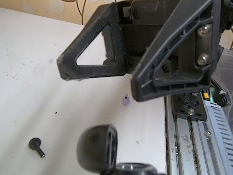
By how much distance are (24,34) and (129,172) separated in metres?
0.598

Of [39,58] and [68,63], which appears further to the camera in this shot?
[39,58]

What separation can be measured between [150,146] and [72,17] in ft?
1.971

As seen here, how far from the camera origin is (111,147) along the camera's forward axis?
0.087 meters

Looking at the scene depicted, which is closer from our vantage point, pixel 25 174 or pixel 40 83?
pixel 25 174

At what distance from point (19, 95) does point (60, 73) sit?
282mm

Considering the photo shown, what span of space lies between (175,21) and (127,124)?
10.15 inches

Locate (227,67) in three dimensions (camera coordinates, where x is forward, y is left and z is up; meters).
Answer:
(0.558, -0.349, 0.059)

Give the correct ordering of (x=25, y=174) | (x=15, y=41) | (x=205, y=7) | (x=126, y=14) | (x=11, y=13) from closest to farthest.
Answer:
(x=205, y=7)
(x=126, y=14)
(x=25, y=174)
(x=15, y=41)
(x=11, y=13)

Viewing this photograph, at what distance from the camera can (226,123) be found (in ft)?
1.216

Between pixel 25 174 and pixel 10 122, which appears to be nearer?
pixel 25 174

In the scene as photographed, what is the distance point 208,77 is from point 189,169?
20.3cm

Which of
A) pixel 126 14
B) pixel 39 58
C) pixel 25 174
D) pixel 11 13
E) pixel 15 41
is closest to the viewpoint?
pixel 126 14

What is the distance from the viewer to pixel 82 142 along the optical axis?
0.092 m

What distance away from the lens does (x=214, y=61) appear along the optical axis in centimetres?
13.9

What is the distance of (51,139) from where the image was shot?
31.3 cm

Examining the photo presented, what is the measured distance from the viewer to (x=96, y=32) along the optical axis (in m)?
0.151

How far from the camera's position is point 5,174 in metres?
0.267

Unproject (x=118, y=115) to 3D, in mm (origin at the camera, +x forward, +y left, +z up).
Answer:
(366, -6, -49)

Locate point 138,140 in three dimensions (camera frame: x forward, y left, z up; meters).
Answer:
(0.326, -0.039, -0.085)

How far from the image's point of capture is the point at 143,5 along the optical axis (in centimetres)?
15.8

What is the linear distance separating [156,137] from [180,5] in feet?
0.822

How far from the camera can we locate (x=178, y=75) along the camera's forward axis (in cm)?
14.3
